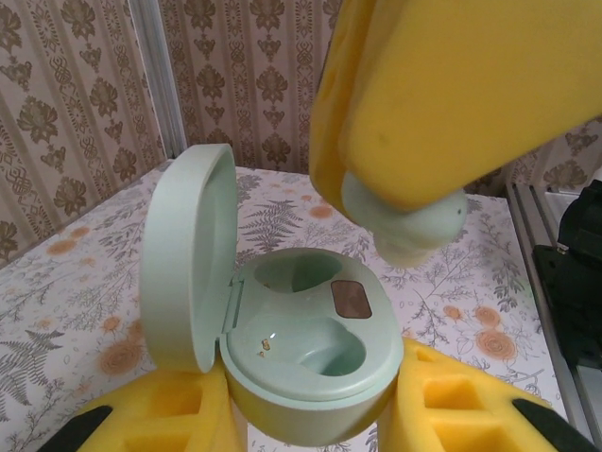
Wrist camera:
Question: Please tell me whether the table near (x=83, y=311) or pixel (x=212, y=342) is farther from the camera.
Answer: the table near (x=83, y=311)

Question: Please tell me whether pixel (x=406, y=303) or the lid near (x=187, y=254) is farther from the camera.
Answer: pixel (x=406, y=303)

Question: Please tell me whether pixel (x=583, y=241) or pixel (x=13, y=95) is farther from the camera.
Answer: pixel (x=13, y=95)

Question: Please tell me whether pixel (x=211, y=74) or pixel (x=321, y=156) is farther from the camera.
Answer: pixel (x=211, y=74)

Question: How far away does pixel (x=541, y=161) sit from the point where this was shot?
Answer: 65.4 cm

